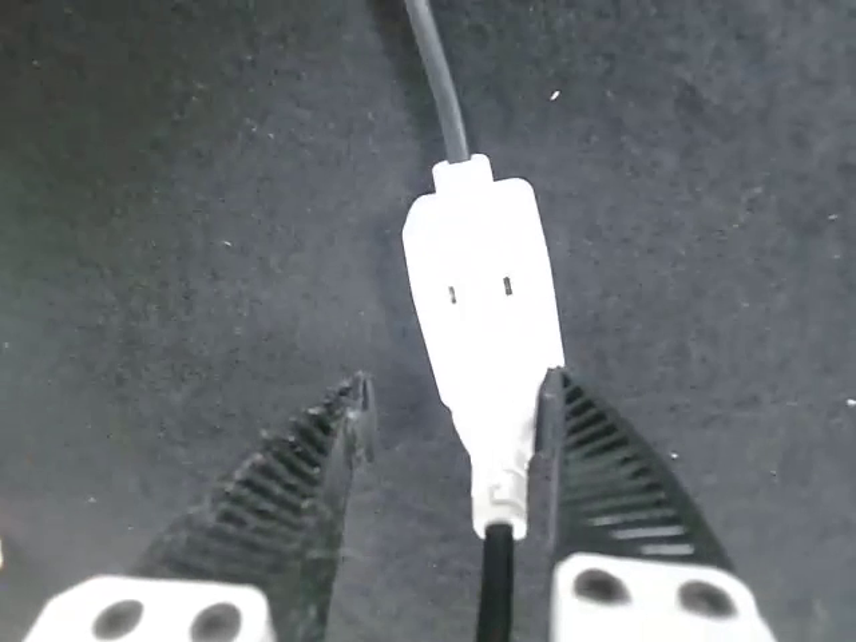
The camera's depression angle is 62°.
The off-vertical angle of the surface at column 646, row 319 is 90°.
